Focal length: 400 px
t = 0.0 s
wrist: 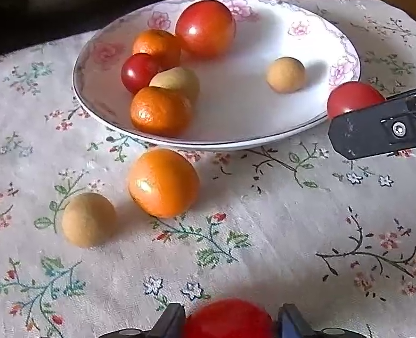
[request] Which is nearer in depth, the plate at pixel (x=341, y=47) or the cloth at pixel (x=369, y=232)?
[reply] cloth
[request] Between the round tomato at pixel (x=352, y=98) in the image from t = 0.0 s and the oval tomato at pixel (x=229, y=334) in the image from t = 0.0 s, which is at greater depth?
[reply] round tomato
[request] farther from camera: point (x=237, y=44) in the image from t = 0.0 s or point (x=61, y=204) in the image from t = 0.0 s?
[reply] point (x=237, y=44) in the image from t = 0.0 s
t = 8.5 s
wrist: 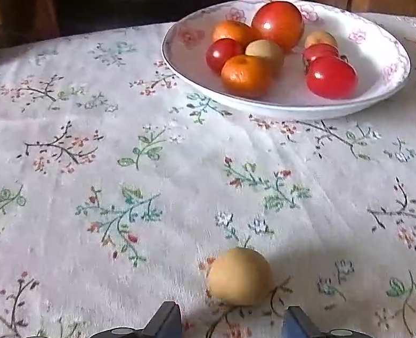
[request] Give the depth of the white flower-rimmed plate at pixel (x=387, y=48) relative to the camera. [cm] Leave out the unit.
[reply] 28.2
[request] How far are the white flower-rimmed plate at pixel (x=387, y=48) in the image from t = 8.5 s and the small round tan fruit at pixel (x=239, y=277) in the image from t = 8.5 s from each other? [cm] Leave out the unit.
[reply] 22.9
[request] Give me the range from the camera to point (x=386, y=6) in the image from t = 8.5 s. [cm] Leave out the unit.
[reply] 39.5
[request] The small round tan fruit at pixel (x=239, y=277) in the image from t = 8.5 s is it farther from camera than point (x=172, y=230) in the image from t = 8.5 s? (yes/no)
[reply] no
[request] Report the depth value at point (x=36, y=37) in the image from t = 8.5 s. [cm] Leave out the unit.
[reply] 39.8
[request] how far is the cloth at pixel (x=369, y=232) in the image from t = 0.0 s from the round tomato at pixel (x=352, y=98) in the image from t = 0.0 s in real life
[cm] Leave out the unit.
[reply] 7.3
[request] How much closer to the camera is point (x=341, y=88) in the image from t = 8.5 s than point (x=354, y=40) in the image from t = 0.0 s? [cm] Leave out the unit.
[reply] 6.2
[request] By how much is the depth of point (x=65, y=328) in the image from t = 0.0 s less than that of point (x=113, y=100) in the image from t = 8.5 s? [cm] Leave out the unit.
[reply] 12.8
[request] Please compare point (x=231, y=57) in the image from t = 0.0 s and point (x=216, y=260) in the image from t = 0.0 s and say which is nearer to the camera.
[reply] point (x=216, y=260) in the image from t = 0.0 s
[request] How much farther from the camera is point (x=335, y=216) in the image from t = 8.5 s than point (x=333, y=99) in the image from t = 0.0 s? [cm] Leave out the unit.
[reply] 4.1
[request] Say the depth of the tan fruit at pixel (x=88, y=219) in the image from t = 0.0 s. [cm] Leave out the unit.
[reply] 17.5
